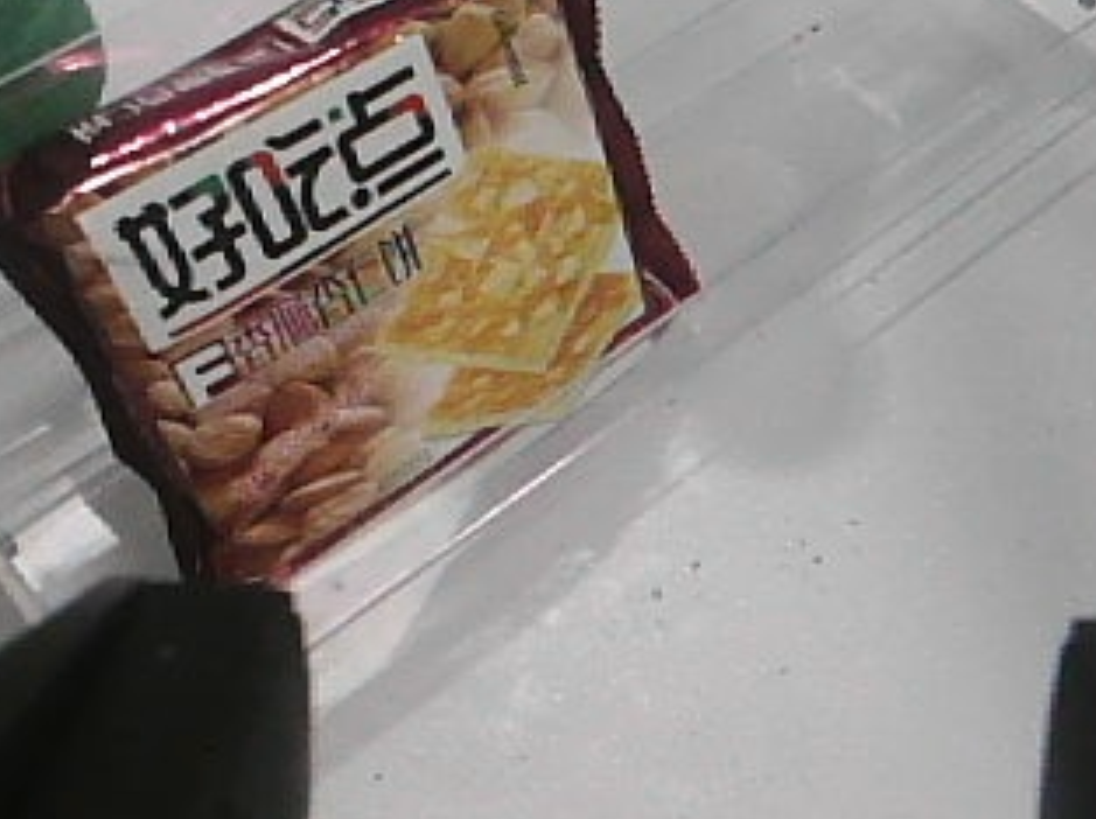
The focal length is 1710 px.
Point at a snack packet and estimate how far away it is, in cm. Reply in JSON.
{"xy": [344, 250], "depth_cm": 36.8}
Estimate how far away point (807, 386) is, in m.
0.456
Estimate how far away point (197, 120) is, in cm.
34.2
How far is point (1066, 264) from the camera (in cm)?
48.2
